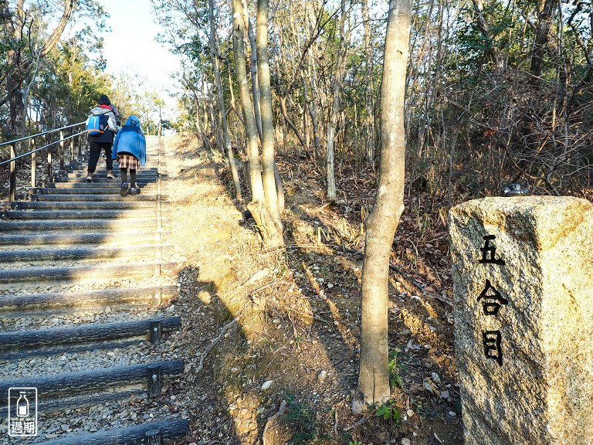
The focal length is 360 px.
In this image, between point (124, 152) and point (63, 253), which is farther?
point (124, 152)

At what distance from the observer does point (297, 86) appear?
980cm

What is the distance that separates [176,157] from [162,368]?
466 inches

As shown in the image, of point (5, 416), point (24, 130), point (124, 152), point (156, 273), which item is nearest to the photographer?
point (5, 416)

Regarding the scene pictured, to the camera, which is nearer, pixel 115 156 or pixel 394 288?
pixel 394 288

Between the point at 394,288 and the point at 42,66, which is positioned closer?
the point at 394,288

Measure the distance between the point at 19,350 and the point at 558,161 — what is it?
6.33m

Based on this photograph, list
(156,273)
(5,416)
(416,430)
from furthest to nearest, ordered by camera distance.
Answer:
(156,273) → (5,416) → (416,430)

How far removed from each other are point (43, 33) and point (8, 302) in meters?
16.8

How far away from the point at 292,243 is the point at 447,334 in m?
2.59

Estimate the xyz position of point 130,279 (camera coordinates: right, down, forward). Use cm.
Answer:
(-241, 83, 529)

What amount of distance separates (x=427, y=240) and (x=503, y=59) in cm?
344

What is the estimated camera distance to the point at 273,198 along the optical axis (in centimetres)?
518

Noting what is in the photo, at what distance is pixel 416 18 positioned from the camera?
22.5ft

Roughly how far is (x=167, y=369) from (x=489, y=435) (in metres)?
3.03

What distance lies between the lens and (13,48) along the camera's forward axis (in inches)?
349

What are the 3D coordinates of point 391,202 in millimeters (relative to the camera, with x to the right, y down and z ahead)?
(600, -129, 2283)

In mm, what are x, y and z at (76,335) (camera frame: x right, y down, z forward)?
(-2450, 1262, 4047)

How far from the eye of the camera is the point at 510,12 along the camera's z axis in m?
6.05

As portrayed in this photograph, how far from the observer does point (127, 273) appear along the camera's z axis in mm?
5281

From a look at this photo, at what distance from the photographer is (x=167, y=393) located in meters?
3.66

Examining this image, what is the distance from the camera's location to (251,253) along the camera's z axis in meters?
5.17

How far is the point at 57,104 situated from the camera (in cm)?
1628
